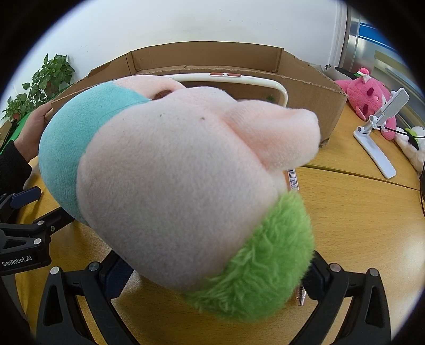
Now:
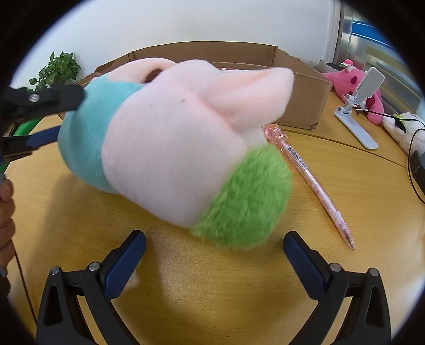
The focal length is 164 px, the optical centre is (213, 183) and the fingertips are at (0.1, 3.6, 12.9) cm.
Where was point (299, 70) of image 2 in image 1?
[313, 79]
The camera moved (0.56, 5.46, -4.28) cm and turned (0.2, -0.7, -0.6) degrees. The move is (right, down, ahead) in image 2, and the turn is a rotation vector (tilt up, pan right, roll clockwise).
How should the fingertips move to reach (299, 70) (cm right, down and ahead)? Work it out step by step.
In image 1: (313, 79)
Lens distortion: too large to triangulate
Estimated depth ≈ 18.9 cm
Right of the camera ≈ 13.9 cm
Down from the camera ≈ -18.4 cm
Offset = (right, down, depth) - fingertips = (13.9, -18.4, 18.9) - (0.1, 3.6, 12.9) = (13.8, -22.0, 6.0) cm
Is that point where the fingertips would close? no
